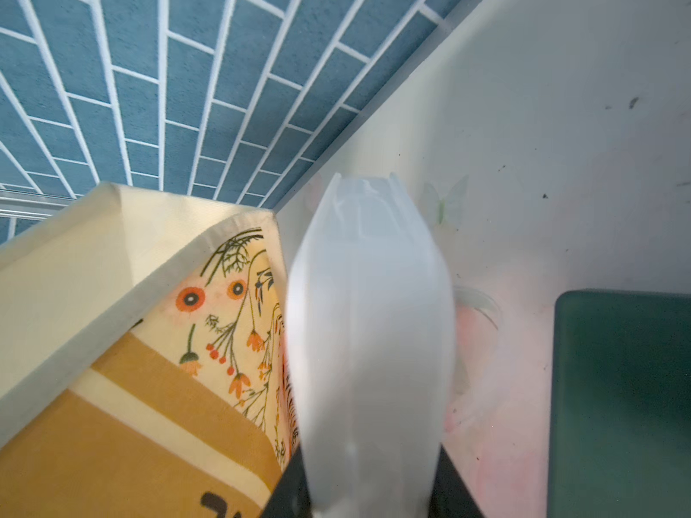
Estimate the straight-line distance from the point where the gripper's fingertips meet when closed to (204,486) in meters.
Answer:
0.096

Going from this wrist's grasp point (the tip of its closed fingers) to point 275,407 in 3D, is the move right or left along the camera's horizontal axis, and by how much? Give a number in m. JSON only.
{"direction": "left", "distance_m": 0.050}

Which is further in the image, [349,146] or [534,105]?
[349,146]

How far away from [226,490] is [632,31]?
10.62 inches

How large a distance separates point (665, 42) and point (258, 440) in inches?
10.05

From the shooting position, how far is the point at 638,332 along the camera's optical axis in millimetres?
95

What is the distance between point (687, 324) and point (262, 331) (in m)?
0.194

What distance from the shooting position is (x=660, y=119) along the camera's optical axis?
0.363ft

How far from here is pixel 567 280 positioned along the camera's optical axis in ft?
0.438

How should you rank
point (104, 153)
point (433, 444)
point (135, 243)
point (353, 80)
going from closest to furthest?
point (433, 444), point (135, 243), point (353, 80), point (104, 153)

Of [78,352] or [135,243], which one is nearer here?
[78,352]

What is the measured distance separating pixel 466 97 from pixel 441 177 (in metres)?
0.050

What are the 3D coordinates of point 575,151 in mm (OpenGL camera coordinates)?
(112, 49, -136)

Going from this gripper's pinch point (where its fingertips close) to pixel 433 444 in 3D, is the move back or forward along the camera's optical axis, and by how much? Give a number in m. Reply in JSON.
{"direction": "back", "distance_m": 0.030}

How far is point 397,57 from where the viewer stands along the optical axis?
0.276m

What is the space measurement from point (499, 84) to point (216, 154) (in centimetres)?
36.8

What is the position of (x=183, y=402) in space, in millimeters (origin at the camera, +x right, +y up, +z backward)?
(-77, -65, -142)

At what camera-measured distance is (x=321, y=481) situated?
0.209 ft

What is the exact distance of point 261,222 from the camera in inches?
7.84

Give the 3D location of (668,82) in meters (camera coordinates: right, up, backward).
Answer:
(0.129, 0.066, -0.110)

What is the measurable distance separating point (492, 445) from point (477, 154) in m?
0.162

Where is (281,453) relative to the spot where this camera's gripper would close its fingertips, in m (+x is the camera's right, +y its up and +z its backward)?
(-0.044, -0.056, -0.081)

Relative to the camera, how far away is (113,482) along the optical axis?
0.381 feet

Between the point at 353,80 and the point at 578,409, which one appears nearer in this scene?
the point at 578,409

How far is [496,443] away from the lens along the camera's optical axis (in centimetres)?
15.4

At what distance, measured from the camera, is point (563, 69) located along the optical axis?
0.469 ft

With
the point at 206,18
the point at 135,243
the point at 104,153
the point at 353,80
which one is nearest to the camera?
the point at 135,243
